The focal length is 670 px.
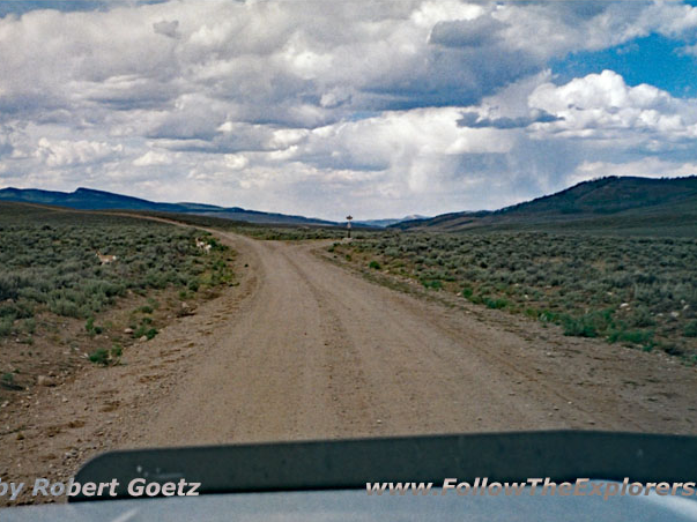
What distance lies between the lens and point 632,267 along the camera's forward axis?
2214cm

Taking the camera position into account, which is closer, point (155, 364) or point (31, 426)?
point (31, 426)

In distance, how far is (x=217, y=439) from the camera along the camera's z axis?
19.6ft

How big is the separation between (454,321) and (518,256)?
1676 cm

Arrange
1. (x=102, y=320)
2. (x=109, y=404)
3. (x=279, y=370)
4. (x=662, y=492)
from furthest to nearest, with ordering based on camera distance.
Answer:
(x=102, y=320) > (x=279, y=370) > (x=109, y=404) > (x=662, y=492)

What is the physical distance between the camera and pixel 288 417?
6625 mm

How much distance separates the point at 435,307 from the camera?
1527 cm

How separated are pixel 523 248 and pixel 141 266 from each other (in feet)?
66.1

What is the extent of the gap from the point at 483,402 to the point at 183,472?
3450 mm

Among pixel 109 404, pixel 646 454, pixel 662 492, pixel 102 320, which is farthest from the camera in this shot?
pixel 102 320

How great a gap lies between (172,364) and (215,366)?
2.47 ft

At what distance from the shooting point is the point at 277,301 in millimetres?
16026

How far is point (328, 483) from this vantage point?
4.99m

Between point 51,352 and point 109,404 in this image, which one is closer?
point 109,404

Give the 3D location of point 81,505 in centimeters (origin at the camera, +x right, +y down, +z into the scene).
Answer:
(-164, 150, 404)

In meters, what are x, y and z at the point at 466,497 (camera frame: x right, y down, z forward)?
(0.70, 1.41, 4.00)

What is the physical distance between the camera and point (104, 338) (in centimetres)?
1156

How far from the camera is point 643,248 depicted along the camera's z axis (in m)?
33.4

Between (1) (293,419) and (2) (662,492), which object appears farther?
(1) (293,419)

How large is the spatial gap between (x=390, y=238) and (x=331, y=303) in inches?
1385

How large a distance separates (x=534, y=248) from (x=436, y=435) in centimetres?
2985

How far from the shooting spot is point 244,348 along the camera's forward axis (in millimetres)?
10399

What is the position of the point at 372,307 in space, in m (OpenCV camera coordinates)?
(0.54, 1.05, 15.03)
